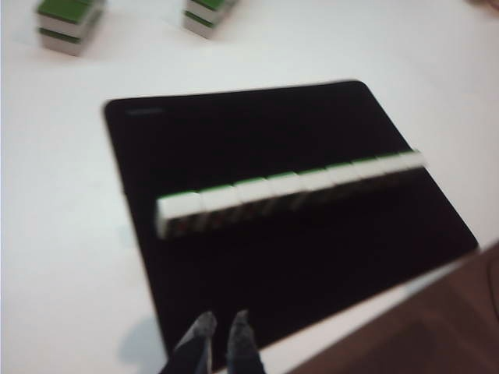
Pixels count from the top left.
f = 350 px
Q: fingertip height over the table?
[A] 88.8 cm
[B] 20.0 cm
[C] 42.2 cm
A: [B] 20.0 cm
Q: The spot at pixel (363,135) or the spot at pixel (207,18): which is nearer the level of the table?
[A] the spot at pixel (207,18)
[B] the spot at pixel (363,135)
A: [B] the spot at pixel (363,135)
